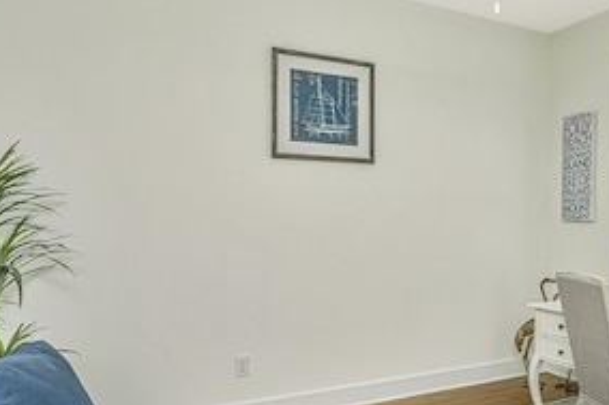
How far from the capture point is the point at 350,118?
3808 mm

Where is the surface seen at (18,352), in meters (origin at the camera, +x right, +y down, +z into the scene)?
(-0.66, 0.37, 1.65)

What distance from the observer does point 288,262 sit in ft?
12.0

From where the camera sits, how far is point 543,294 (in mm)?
3936

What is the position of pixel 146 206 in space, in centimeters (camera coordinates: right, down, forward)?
(-77, 4, 345)

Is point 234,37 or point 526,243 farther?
point 526,243

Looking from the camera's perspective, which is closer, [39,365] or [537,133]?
[39,365]

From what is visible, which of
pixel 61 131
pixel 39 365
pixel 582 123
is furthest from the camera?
pixel 582 123

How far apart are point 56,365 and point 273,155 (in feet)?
7.11

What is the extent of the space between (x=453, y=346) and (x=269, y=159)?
1.74m

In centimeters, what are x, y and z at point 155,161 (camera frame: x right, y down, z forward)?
(-73, -20, 347)

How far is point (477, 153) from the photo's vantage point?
415cm

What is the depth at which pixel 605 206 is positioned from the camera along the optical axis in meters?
3.71

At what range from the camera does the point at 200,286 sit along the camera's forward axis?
138 inches

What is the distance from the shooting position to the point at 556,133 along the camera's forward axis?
4.25 metres

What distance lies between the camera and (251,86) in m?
3.65

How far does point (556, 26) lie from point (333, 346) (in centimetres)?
277

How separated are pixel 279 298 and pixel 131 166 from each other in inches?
41.3

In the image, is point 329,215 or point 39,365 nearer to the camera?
point 39,365

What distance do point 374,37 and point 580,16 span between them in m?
1.45

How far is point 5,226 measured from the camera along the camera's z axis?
3.26 metres

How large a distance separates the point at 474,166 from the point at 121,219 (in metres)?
2.24

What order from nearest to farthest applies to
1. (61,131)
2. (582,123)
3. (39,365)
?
(39,365)
(61,131)
(582,123)
